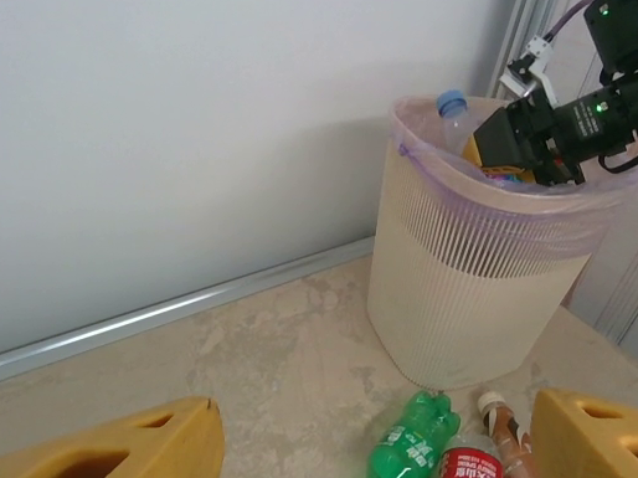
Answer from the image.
(1) Nudging the bin located at <477, 263> so it sits nearer the image's vertical centre line means moving it which way, left or right?
Solution: Left
(2) Is the right half of the image free of the part of the bin located at <477, 263>?
Solution: No
